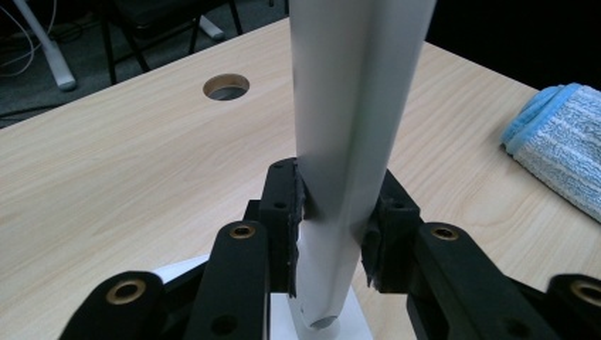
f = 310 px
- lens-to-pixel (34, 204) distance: 9.1 in
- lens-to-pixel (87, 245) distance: 8.3 in
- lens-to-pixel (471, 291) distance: 2.1 in
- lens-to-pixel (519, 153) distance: 9.8 in
